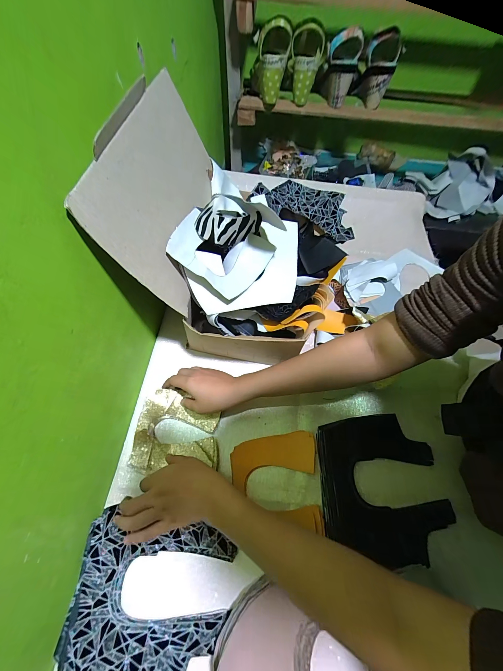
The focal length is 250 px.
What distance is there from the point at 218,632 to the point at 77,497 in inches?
9.00

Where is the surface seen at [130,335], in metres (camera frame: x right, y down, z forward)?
(-0.186, 0.000, 0.388)

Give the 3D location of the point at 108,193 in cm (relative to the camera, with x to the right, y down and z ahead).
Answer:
(-15.5, -15.3, 27.3)

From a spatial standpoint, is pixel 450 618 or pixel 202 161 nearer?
pixel 450 618

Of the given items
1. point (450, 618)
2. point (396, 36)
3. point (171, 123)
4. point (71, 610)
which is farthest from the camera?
point (396, 36)

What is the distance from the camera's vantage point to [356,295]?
541 mm

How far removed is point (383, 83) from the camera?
611 millimetres

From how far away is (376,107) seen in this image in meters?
0.667

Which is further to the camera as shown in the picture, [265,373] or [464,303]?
[265,373]

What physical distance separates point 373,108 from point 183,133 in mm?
575

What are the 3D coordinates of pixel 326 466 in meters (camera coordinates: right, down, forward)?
(0.115, 0.202, 0.388)

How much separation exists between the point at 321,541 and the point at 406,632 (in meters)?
0.085

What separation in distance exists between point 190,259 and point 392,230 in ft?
2.048

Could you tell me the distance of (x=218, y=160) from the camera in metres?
0.954

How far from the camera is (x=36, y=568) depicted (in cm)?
24.5

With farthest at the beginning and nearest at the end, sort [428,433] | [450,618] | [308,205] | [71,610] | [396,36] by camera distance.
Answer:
[396,36]
[308,205]
[428,433]
[71,610]
[450,618]

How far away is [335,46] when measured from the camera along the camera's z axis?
56.9 cm

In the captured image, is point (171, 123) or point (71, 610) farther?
point (171, 123)

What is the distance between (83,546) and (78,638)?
0.084 m

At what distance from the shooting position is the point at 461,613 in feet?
0.644

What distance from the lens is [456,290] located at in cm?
24.4

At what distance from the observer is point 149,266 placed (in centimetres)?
32.5

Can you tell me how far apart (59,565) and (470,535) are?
53.4 centimetres
